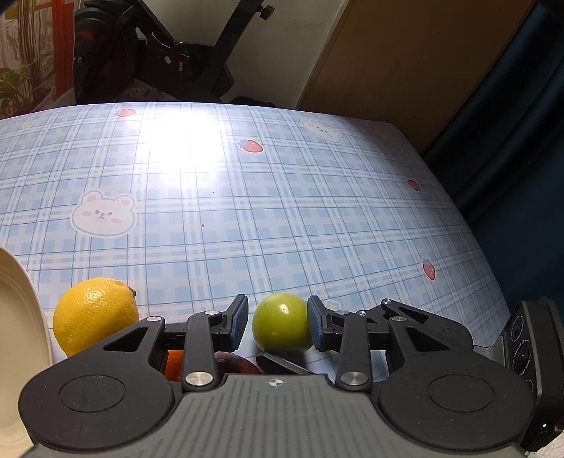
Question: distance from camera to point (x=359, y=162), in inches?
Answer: I'd estimate 14.2 inches.

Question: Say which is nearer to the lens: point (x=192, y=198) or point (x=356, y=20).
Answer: Point (x=192, y=198) is in front.

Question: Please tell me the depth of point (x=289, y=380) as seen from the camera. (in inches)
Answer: The camera is 2.4 inches from point (x=289, y=380).

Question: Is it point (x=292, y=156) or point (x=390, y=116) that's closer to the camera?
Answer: Point (x=292, y=156) is the nearer one.

